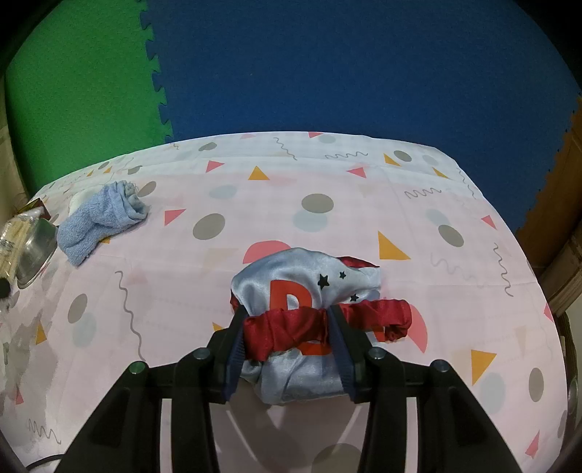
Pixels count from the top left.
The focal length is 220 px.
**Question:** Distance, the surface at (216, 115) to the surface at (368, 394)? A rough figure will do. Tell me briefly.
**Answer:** Straight-line distance, the surface at (216, 115) to the surface at (368, 394): 43cm.

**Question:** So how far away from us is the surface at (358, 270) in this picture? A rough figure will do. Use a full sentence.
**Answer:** Seen from the camera, the surface at (358, 270) lies at a depth of 13cm.

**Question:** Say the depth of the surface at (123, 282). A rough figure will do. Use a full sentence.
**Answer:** From the viewpoint of this photo, the surface at (123, 282) is 15cm away.

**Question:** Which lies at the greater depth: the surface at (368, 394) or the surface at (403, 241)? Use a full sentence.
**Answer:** Of the surface at (368, 394) and the surface at (403, 241), the one with the larger depth is the surface at (403, 241).

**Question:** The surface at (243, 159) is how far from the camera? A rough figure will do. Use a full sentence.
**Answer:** From the lens, the surface at (243, 159) is about 28cm away.

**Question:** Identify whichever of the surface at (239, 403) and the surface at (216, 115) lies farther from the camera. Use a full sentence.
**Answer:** Ranking the surface at (239, 403) and the surface at (216, 115) by depth, the farther comes out as the surface at (216, 115).

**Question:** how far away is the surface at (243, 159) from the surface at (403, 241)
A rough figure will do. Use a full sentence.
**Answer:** Measured point to point, the surface at (403, 241) and the surface at (243, 159) are 22cm apart.

